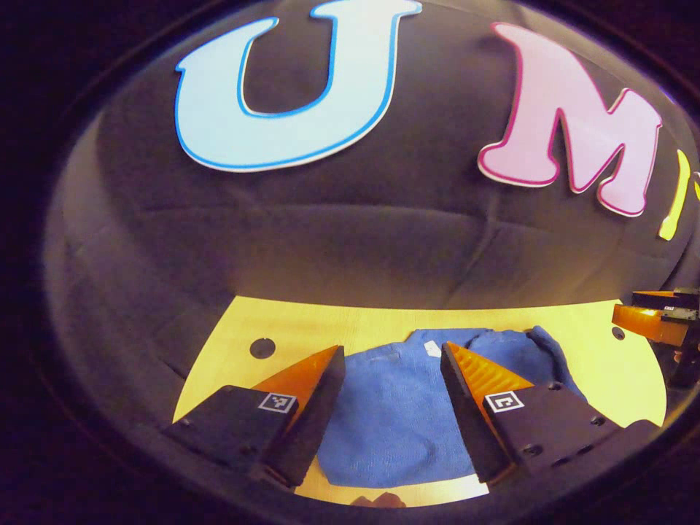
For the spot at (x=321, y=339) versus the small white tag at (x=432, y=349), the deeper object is the spot at (x=321, y=339).
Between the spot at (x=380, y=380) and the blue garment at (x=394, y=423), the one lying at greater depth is the spot at (x=380, y=380).
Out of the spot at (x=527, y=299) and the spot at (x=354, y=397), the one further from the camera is the spot at (x=527, y=299).
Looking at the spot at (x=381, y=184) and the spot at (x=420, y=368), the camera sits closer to the spot at (x=381, y=184).
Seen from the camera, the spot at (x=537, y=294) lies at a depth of 0.372 m.
